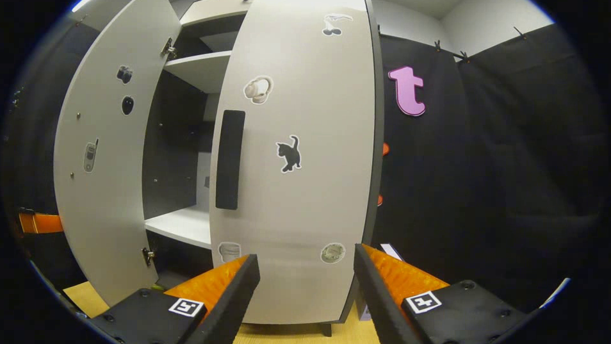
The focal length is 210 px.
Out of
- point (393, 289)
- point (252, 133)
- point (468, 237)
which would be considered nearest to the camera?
point (393, 289)

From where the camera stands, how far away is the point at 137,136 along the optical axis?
1.086 ft

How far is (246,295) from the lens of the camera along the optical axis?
103 millimetres

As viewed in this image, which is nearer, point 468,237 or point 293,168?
point 293,168

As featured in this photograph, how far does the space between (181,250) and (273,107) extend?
0.583 metres

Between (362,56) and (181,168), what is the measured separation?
0.603 m

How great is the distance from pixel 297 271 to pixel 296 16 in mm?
614

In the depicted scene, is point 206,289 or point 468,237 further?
point 468,237

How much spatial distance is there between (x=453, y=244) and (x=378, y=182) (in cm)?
86.3

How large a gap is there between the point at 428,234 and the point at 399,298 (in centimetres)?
95.6

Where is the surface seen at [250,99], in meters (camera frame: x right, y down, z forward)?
(-0.097, -0.146, 0.334)

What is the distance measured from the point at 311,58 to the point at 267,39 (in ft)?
0.362

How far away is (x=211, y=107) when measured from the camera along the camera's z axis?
0.647 metres

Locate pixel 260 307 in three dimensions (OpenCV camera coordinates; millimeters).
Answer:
(-99, 347, 358)

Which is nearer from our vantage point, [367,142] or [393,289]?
[393,289]

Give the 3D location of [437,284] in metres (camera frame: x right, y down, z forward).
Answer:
(0.068, 0.066, 0.074)

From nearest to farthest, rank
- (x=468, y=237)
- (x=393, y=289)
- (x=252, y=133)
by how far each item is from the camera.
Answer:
(x=393, y=289)
(x=252, y=133)
(x=468, y=237)

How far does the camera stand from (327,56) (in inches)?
13.25

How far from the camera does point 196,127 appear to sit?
611 mm

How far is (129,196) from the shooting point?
0.315 meters

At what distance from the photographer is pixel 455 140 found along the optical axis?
2.593 feet

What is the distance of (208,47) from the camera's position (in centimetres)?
51.6

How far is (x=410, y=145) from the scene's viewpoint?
32.32 inches
